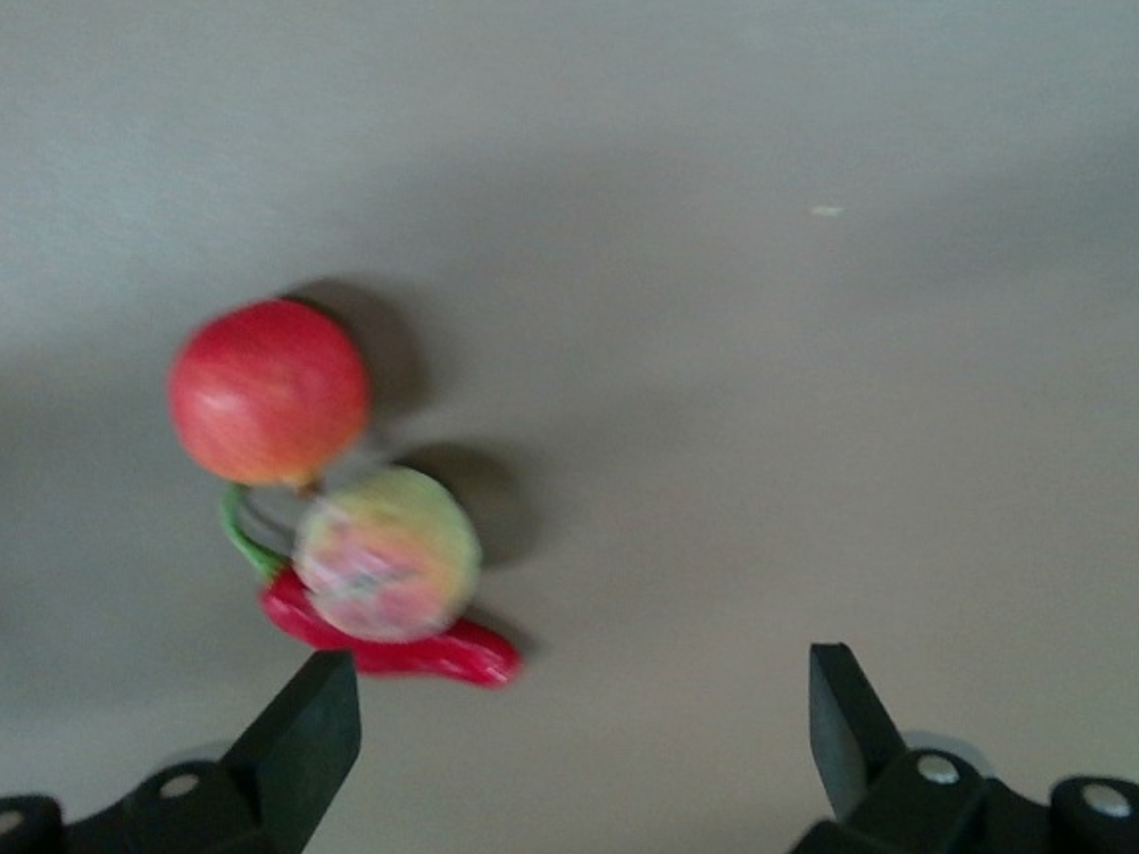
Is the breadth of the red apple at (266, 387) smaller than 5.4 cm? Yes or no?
no
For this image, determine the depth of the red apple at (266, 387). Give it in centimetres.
approximately 29.8 cm
